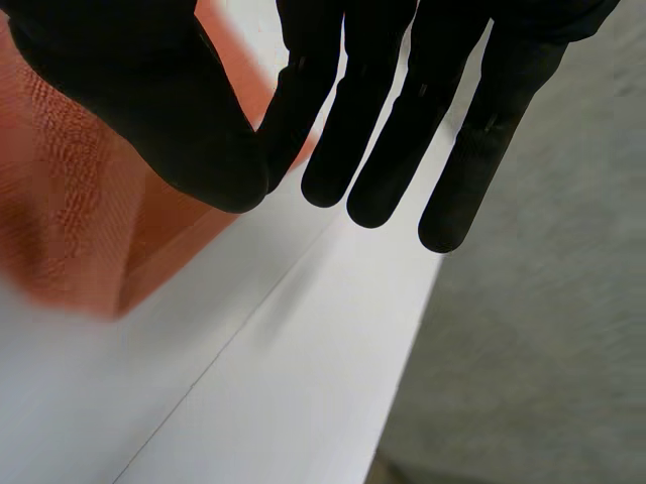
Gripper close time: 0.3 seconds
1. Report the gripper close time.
The gripper close time is 0.3 seconds.
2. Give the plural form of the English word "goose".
Geese
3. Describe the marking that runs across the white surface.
A thin, dark, straight line runs diagonally across the white surface.
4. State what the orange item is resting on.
The orange item is resting on a white, flat surface.
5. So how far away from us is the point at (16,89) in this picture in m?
0.172
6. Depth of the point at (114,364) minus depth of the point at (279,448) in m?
-0.045
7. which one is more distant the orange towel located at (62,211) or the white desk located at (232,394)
white desk
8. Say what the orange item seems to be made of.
It seems to be made of soft, textured fabric, like terry cloth.
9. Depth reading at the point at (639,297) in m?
0.599
